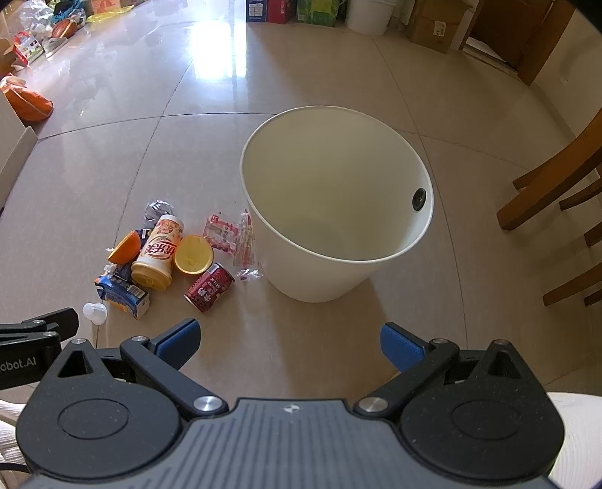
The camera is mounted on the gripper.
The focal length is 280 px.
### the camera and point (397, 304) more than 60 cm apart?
Nope

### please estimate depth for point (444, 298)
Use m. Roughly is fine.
0.46 m

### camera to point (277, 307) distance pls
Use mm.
431 mm

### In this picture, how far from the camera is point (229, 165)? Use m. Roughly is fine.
0.51 m

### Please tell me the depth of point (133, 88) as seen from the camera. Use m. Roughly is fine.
0.57 m

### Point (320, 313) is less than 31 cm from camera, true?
Nope

